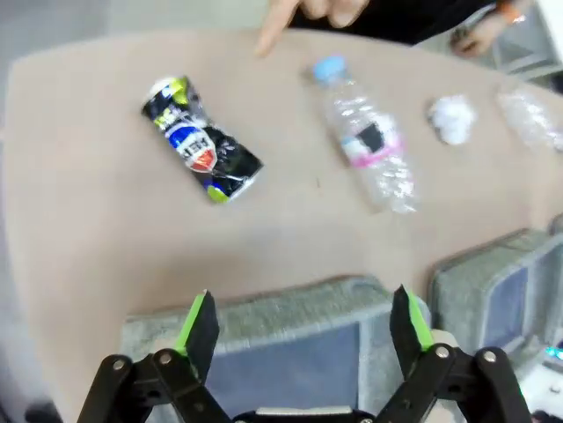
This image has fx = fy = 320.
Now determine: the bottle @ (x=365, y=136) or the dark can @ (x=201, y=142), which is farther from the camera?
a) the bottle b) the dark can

a

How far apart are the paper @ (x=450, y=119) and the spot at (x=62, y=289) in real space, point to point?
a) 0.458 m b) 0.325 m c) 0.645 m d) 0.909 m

a

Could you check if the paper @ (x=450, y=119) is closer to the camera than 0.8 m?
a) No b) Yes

b

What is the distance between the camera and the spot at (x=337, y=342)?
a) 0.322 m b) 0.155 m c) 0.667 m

a

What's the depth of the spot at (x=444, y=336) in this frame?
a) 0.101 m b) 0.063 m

a

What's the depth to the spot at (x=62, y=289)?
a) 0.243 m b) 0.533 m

a

